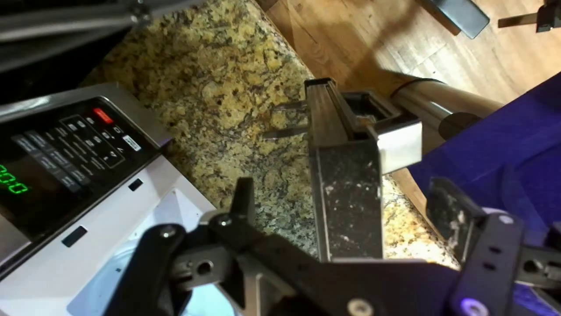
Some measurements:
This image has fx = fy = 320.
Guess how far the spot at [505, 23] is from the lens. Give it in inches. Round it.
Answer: 26 inches from the camera.
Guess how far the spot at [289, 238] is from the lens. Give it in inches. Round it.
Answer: 20 inches from the camera.
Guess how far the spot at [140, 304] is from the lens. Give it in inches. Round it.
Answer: 3 inches from the camera.
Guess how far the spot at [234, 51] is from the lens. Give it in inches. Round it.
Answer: 16 inches from the camera.
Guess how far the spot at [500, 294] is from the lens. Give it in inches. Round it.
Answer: 3 inches from the camera.
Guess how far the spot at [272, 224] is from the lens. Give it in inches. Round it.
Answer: 19 inches from the camera.
